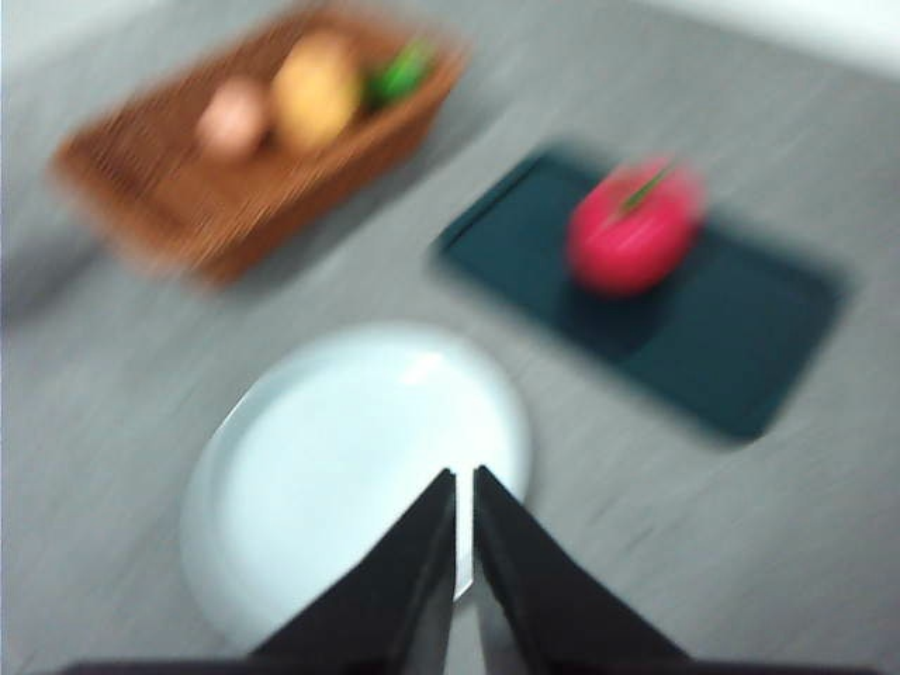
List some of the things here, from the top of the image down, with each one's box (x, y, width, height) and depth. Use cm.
- brown basket: [53, 4, 412, 280], 53.7 cm
- yellow fruit: [271, 32, 92, 120], 50.4 cm
- green pepper: [367, 41, 66, 66], 50.5 cm
- brown egg: [195, 77, 76, 83], 52.4 cm
- black tray: [439, 149, 402, 288], 42.2 cm
- red tomato: [567, 159, 136, 138], 40.2 cm
- white plate: [181, 325, 349, 325], 38.6 cm

